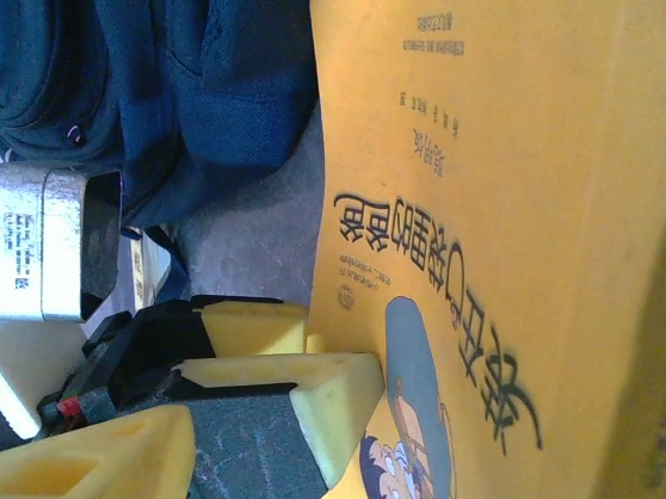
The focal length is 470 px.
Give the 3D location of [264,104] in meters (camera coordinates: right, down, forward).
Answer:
(-0.023, -0.050, 0.161)

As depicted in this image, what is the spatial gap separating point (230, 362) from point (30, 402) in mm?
56

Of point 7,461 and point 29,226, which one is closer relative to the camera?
point 7,461

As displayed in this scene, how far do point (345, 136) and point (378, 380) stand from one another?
8.0 cm

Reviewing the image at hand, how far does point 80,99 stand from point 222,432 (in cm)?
13.9

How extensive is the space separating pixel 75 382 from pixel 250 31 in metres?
0.114

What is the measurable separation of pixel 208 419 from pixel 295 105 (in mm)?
108

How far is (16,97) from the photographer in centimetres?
18.5

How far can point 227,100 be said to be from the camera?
0.156 meters

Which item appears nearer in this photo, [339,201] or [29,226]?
[29,226]

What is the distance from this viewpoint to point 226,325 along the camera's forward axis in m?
0.184

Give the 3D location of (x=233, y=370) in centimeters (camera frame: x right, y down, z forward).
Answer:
(-2.9, 3.6, 13.8)

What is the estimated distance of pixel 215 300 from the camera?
7.79 inches

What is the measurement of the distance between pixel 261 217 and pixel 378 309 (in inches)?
4.04

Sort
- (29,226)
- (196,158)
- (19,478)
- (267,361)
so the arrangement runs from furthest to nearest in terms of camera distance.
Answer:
(196,158) > (267,361) > (29,226) > (19,478)

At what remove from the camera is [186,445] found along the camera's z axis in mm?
93

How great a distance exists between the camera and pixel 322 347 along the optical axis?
18.0 cm

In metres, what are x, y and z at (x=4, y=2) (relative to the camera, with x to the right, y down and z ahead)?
(-0.116, -0.087, 0.171)

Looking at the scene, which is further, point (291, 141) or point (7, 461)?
point (291, 141)

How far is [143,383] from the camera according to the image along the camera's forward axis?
0.454 ft

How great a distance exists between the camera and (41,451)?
0.073 meters

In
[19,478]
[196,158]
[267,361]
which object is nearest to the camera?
[19,478]

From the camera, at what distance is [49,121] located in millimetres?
192
